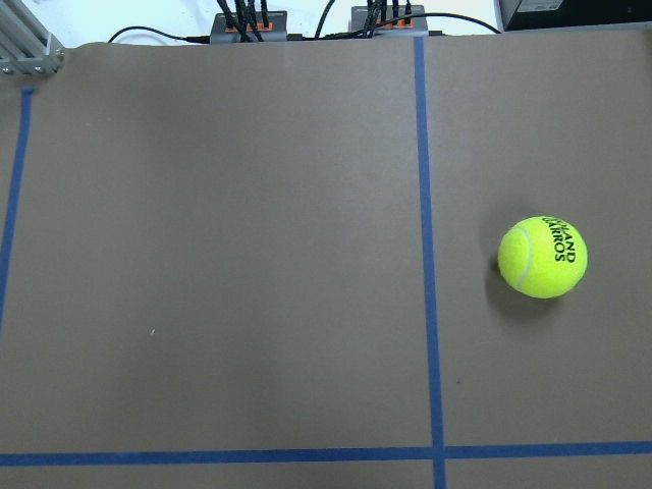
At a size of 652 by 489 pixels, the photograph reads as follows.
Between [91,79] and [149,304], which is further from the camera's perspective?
[91,79]

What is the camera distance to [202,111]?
47.5cm

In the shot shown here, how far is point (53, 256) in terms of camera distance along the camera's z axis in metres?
0.443

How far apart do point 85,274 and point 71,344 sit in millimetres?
64

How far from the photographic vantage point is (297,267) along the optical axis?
1.432 feet

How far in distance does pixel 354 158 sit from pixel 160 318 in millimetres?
236

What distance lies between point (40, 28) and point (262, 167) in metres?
0.254

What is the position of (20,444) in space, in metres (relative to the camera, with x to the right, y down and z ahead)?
(-0.264, 0.175, 0.405)

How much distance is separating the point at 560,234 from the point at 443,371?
0.151m

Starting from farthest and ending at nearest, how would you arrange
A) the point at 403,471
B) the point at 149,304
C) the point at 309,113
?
the point at 309,113, the point at 149,304, the point at 403,471

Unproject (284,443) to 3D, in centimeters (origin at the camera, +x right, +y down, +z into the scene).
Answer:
(-3.5, 17.2, 40.1)

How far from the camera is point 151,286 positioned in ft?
1.426

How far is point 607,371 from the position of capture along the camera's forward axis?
410 mm

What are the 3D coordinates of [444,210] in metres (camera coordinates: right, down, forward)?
(0.112, -0.031, 0.446)

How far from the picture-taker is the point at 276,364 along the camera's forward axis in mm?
416

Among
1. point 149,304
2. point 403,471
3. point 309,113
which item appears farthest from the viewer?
point 309,113

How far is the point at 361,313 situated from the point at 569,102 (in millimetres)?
298

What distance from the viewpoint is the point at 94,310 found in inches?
16.96

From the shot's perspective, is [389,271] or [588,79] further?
[588,79]

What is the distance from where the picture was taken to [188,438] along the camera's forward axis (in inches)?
15.89

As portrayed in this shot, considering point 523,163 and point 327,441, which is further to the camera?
point 523,163

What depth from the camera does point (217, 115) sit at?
0.473 metres

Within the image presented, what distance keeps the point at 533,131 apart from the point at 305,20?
0.325 metres
